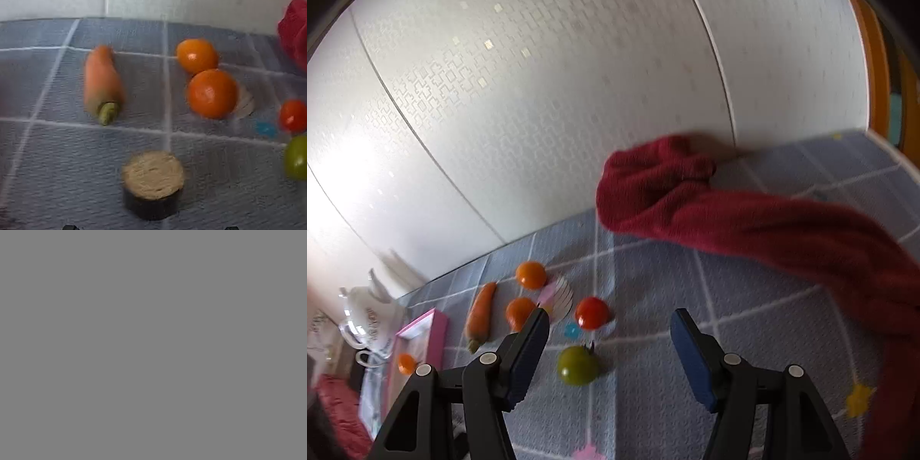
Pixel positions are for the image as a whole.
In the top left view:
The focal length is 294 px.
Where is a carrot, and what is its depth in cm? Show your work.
Location: (102, 84)
Endpoints: (83, 86), (122, 84)
Size in the image = √((122 - 83)² + (86 - 84)²) = 39 px
Physical size ≈ 2.9 cm
Distance = focal length × physical size / size in the image = 294 × 2.9 / 39 = 21.9 cm
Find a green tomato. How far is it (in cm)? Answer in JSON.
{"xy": [305, 157], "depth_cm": 18.4}
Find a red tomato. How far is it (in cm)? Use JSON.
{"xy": [294, 114], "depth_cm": 22.0}
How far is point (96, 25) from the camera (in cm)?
31.5
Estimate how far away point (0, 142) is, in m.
0.198
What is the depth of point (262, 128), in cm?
23.2
